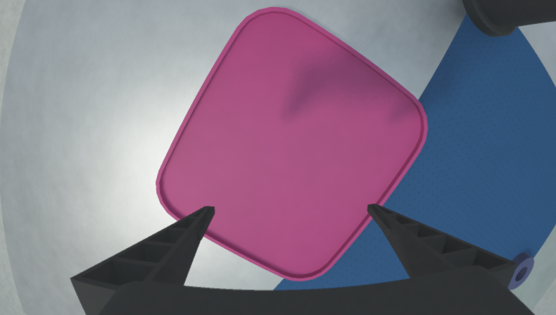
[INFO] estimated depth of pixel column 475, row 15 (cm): 21.3
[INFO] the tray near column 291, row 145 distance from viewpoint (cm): 26.1
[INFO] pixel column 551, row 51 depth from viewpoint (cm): 22.4
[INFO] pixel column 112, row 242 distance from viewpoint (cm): 30.0
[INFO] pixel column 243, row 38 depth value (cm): 23.5
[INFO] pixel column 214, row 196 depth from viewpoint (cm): 27.6
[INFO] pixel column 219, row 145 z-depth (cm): 26.2
